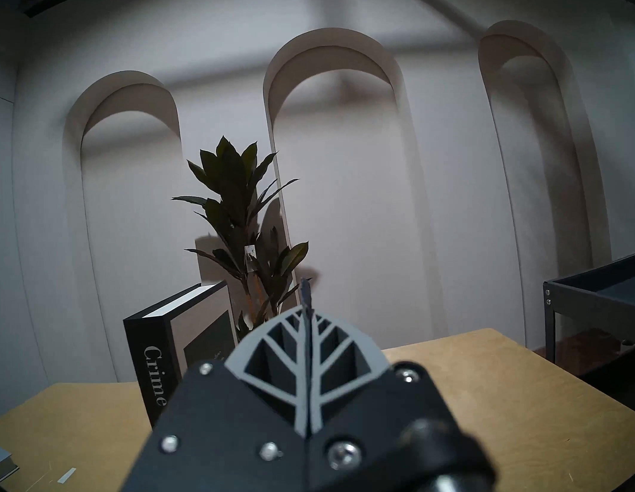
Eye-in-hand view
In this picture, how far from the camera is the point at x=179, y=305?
It's roughly 26.3 centimetres from the lens.
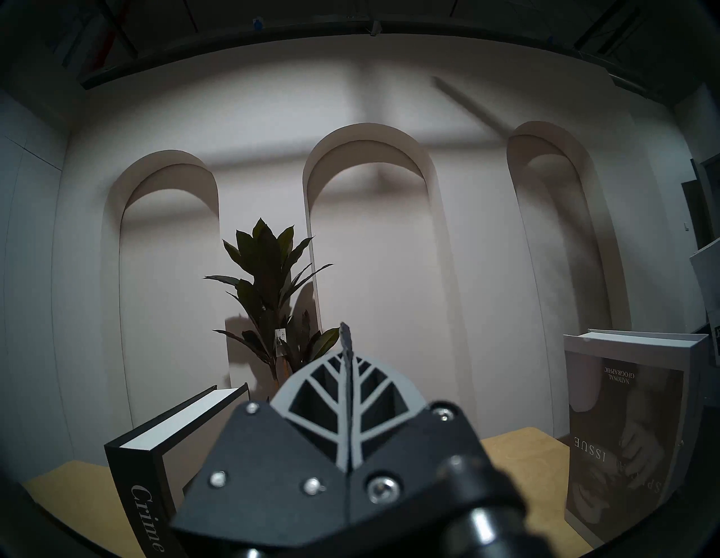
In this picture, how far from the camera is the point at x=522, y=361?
It's roughly 145.3 centimetres from the lens.
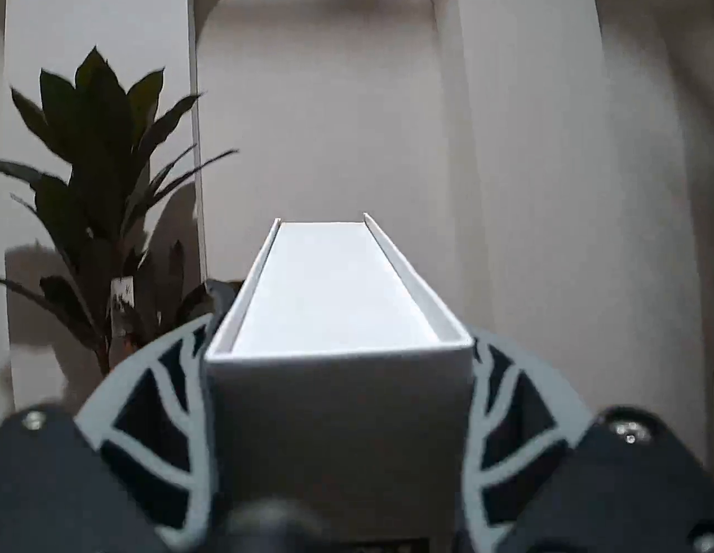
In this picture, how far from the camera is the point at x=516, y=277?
It's roughly 158.0 centimetres from the lens.
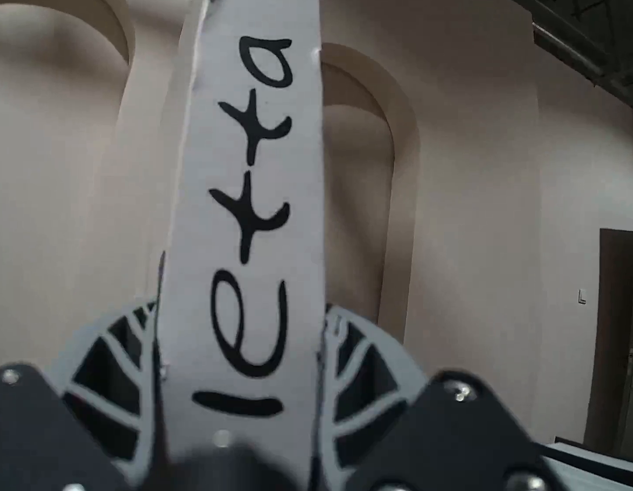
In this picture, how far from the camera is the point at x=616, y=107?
It's roughly 330.5 centimetres from the lens.
